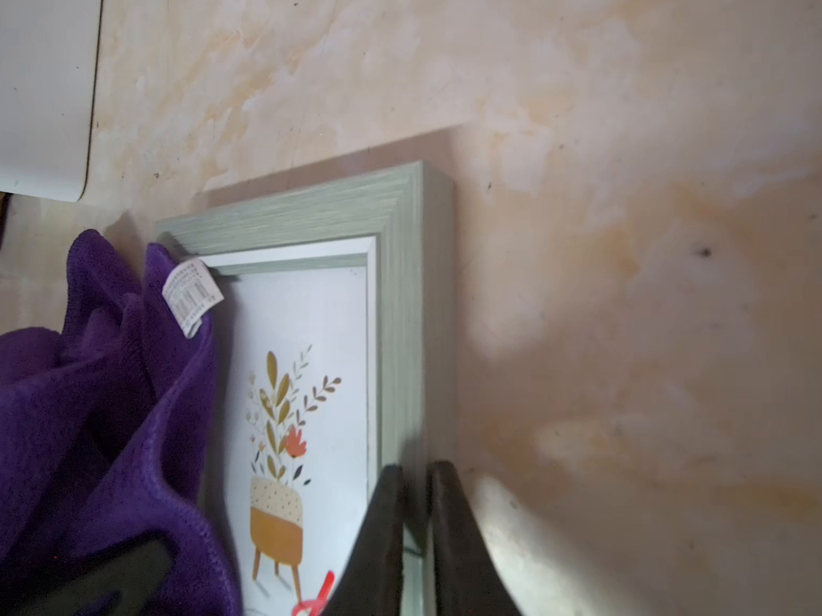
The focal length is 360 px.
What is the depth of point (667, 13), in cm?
8.2
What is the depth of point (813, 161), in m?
0.07
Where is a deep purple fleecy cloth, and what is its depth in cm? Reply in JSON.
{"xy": [68, 470], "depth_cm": 13.9}
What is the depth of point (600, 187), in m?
0.09
